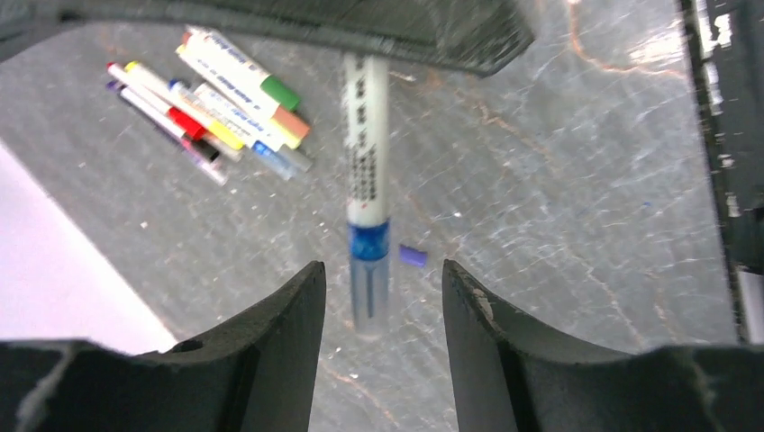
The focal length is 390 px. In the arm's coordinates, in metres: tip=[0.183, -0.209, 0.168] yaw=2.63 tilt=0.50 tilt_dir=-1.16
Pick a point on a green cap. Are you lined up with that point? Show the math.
Green cap: pixel (277, 90)
Where the gripper would land: (474, 128)
Offset right in the picture ≈ -0.153 m
Offset up in the picture ≈ 0.013 m
Picture right, in the arm's axes = (cos(yaw), sin(yaw)) = (cos(2.63), sin(2.63)) = (-0.872, 0.490)
Picture up, in the arm's axes = (-sin(yaw), cos(yaw)) = (-0.490, -0.872)
Move = offset right × picture right + offset up × picture up = -0.153 × (-0.872, 0.490) + 0.013 × (-0.490, -0.872) = (0.127, -0.086) m
Goal = tip + move = (0.183, -0.209) + (0.127, -0.086) = (0.310, -0.295) m
Distance to move = √(0.127² + (-0.086)²) = 0.153 m
Lined up (within 0.02 m)? 0.153 ≥ 0.02, so no
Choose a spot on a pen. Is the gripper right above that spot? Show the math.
Pen: pixel (364, 92)
Where the gripper would land: (474, 128)
Offset right in the picture ≈ 0.008 m, ignoring height (the point only appears left of the landing spot because of the viewpoint)
Offset up in the picture ≈ 0.073 m
Picture right, in the arm's axes = (cos(yaw), sin(yaw)) = (cos(2.63), sin(2.63)) = (-0.872, 0.490)
Picture up, in the arm's axes = (-sin(yaw), cos(yaw)) = (-0.490, -0.872)
Move = offset right × picture right + offset up × picture up = 0.008 × (-0.872, 0.490) + 0.073 × (-0.490, -0.872) = (-0.043, -0.060) m
Goal = tip + move = (0.183, -0.209) + (-0.043, -0.060) = (0.140, -0.269) m
Distance to move = √((-0.043)² + (-0.060)²) = 0.074 m
Lined up (within 0.02 m)? 0.074 ≥ 0.02, so no
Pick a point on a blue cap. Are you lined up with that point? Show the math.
Blue cap: pixel (412, 256)
Where the gripper would land: (474, 128)
Offset right in the picture ≈ -0.039 m
Offset up in the picture ≈ -0.122 m
Picture right, in the arm's axes = (cos(yaw), sin(yaw)) = (cos(2.63), sin(2.63)) = (-0.872, 0.490)
Picture up, in the arm's axes = (-sin(yaw), cos(yaw)) = (-0.490, -0.872)
Move = offset right × picture right + offset up × picture up = -0.039 × (-0.872, 0.490) + (-0.122) × (-0.490, -0.872) = (0.094, 0.087) m
Goal = tip + move = (0.183, -0.209) + (0.094, 0.087) = (0.277, -0.122) m
Distance to move = √(0.094² + 0.087²) = 0.128 m
Lined up (within 0.02 m)? 0.128 ≥ 0.02, so no
